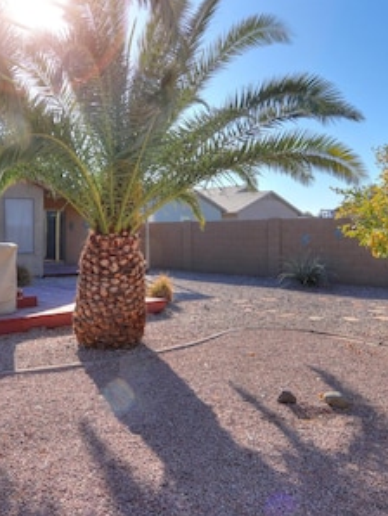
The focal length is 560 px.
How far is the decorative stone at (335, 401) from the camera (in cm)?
510.5
